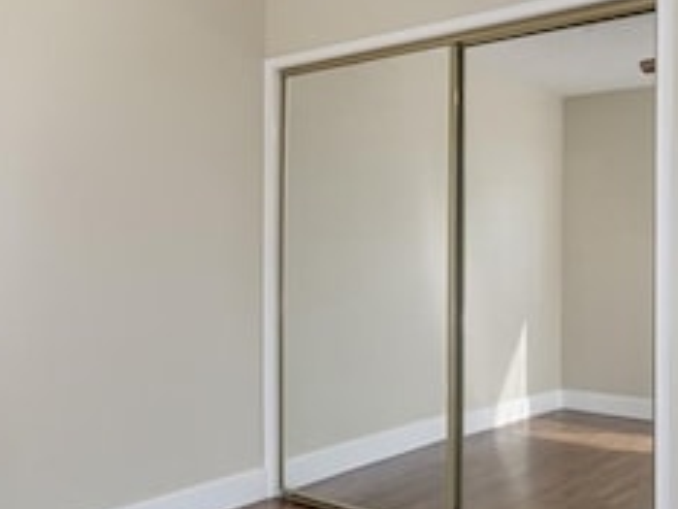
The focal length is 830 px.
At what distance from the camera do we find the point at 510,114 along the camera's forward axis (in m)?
3.77

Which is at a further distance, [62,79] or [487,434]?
[487,434]

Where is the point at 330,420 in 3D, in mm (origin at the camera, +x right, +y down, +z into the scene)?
(-64, 834, 4189)

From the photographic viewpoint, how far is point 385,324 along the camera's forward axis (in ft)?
13.5

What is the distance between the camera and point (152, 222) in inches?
139

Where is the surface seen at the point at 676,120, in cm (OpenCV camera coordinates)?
(112, -45, 297)

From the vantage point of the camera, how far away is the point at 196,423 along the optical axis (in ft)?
12.2

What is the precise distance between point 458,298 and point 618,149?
2.88ft

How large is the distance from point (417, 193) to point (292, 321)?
89cm

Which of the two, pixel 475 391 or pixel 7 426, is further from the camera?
pixel 475 391

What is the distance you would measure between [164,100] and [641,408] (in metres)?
2.32

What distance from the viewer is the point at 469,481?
12.8 feet

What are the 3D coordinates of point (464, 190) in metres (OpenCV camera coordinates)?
(0.52, -0.28, 3.69)

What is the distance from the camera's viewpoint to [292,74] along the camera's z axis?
414 cm

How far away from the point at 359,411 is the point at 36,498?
170 centimetres

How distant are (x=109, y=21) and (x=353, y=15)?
1118 mm

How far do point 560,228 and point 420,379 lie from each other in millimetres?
931

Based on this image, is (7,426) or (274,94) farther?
(274,94)

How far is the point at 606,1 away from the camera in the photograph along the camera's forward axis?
123 inches

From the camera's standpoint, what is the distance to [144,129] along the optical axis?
137 inches

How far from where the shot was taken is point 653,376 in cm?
304
